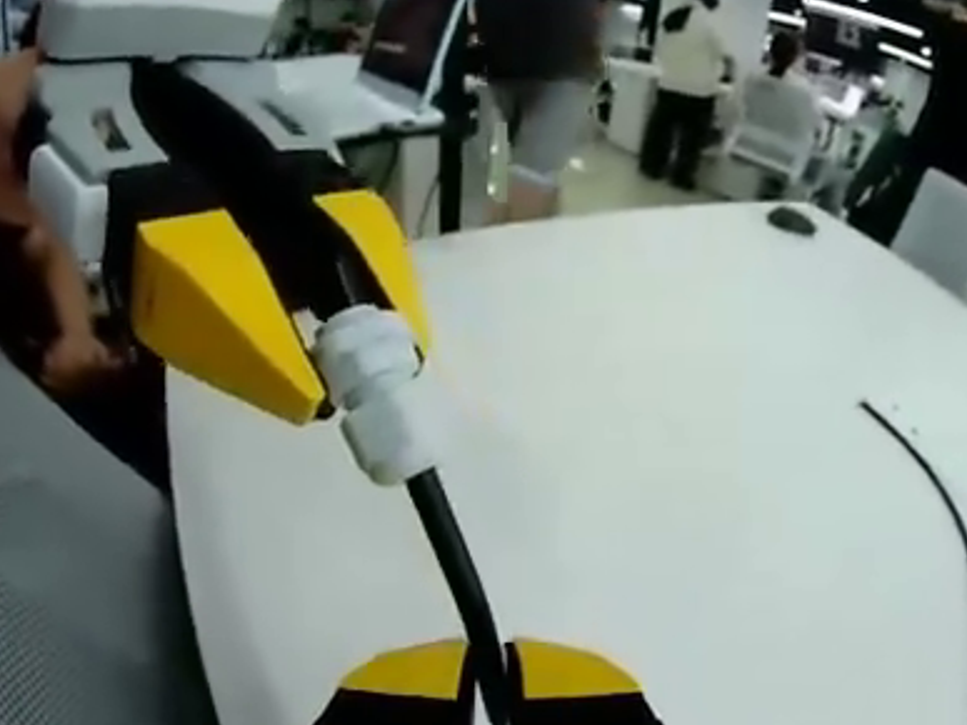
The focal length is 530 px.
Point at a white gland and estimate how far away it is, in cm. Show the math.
Location: (376, 391)
Opposite edges: (349, 308), (411, 477)
Apparent span = sqrt((411 - 349)^2 + (477 - 308)^2) = 180 px
Physical span ≈ 3.2 cm
Depth = focal length * physical span / apparent span = 530 * 3.2 / 180 = 9.4 cm
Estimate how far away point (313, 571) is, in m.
0.276
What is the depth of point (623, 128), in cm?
380.8
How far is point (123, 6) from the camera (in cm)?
9.1
